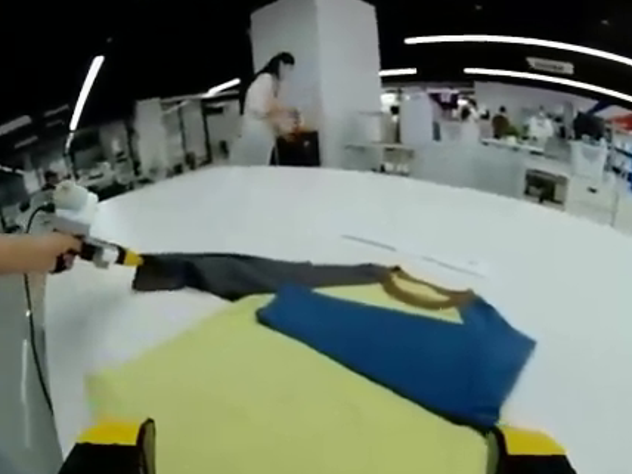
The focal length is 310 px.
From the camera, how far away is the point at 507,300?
36.9 cm

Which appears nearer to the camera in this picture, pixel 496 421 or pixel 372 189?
pixel 496 421

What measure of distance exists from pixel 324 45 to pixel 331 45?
0.102 meters

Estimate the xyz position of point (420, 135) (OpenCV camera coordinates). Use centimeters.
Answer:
(81.8, -83.0, 231.8)

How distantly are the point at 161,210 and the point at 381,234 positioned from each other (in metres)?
0.779

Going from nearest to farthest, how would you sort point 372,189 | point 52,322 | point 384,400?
point 384,400 < point 52,322 < point 372,189

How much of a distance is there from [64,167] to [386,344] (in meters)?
5.746

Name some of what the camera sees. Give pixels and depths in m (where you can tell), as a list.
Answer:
- garment (313,449): 0.203 m
- white tabletop (594,279)

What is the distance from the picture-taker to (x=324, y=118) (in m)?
2.861

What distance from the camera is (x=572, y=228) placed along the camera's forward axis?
2.004 feet

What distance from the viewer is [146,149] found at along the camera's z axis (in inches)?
188.46

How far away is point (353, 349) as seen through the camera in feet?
1.011

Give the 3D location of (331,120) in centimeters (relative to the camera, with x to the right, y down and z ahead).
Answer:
(14.9, -113.9, 290.2)

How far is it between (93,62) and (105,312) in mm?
4585

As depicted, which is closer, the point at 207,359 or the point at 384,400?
the point at 384,400

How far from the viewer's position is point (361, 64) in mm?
3017

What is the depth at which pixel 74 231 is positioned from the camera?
362 millimetres

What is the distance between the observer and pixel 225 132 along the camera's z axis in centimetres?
491.6
